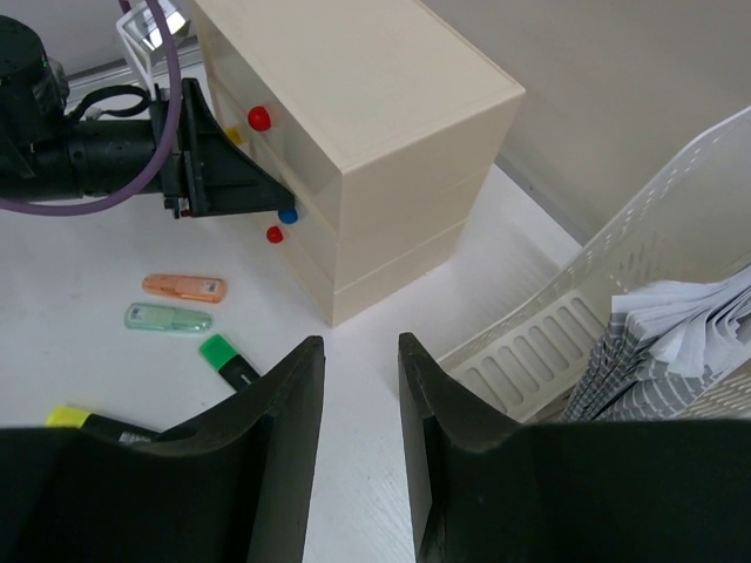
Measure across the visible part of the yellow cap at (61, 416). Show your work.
True size ≈ 3.5 cm
Edge pixels: (48, 416), (87, 417)
Size in the image = sqrt((87 - 48)^2 + (417 - 416)^2) = 39 px
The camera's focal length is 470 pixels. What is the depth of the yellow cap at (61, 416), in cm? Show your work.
Depth = focal length * true size / size in the image = 470 * 3.5 / 39 = 42.2 cm
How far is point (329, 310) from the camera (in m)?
0.47
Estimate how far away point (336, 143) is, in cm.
30.5
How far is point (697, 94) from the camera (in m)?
0.43
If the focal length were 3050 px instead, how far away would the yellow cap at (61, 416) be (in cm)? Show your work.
Depth = focal length * true size / size in the image = 3050 * 3.5 / 39 = 273.7 cm
